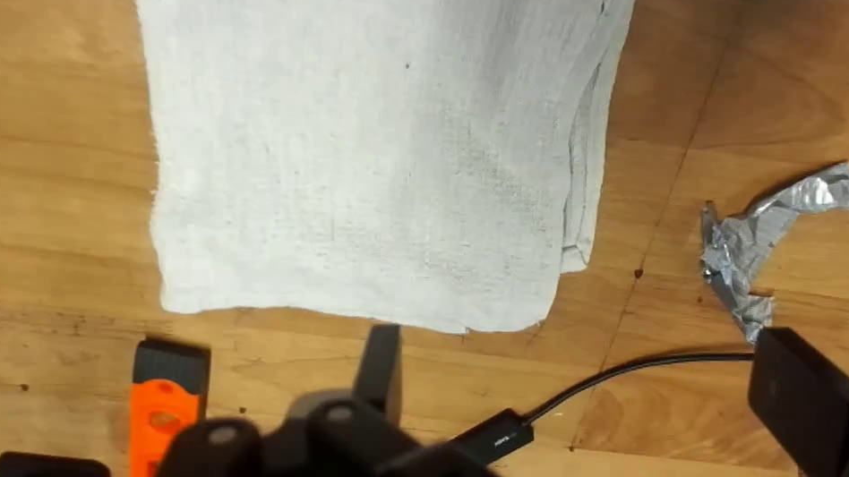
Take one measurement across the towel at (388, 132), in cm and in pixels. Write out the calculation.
True size ~ 21.8 cm
Opposite edges: (154, 132), (604, 132)
Size in the image = 604 - 154 = 450 px
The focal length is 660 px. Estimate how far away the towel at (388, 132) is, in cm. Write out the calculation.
Depth = focal length * true size / size in the image = 660 * 21.8 / 450 = 32.0 cm
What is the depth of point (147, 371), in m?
0.399
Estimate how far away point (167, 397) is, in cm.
40.9
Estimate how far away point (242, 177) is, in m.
0.333
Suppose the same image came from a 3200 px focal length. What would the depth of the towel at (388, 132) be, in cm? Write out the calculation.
Depth = focal length * true size / size in the image = 3200 * 21.8 / 450 = 155.0 cm
